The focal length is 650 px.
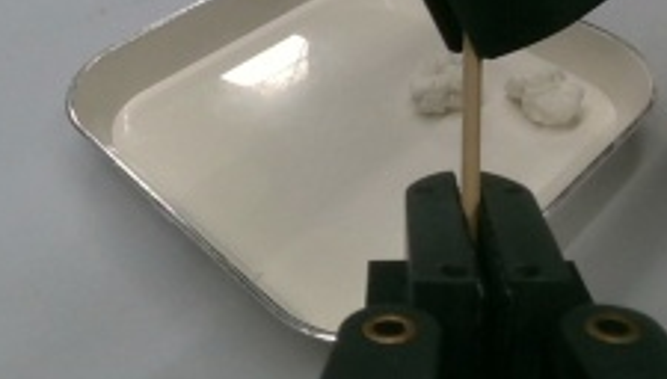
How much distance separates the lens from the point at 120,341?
0.567ft

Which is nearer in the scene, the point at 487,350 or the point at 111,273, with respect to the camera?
the point at 487,350

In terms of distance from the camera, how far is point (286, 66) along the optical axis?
0.24m

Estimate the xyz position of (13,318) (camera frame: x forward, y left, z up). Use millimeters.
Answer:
(180, 85, -34)

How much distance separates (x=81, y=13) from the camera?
0.28 meters

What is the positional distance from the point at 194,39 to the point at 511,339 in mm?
199

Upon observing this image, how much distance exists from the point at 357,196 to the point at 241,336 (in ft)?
0.18

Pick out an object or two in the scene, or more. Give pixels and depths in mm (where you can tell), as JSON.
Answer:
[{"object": "tray", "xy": [155, 57], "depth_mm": 236}, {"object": "thin wooden stick", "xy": [469, 125]}]

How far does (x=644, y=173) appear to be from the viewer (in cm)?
19.7

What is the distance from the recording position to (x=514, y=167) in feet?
0.66

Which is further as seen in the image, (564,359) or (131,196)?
(131,196)

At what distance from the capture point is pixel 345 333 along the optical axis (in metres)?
0.07

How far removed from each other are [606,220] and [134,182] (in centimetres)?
13.7

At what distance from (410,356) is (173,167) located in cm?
16.0

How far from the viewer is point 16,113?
0.780ft

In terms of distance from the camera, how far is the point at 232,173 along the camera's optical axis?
208 mm

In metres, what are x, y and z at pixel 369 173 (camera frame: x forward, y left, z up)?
(0.203, -0.012, 0.005)

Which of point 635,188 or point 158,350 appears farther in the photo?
point 635,188
